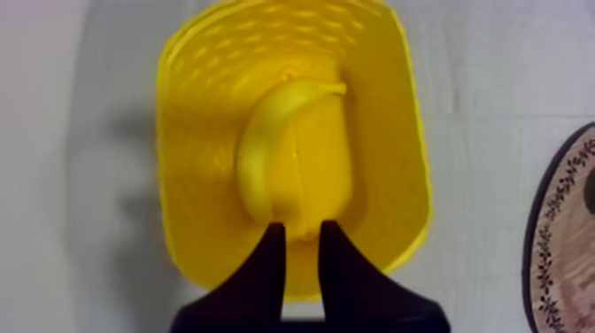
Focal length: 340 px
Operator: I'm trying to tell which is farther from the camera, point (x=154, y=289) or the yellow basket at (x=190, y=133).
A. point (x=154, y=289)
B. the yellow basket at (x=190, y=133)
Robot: A
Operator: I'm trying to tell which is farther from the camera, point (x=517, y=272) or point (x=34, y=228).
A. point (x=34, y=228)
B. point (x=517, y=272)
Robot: A
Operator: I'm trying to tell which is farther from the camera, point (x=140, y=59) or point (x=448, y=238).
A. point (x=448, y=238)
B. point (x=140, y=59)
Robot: B
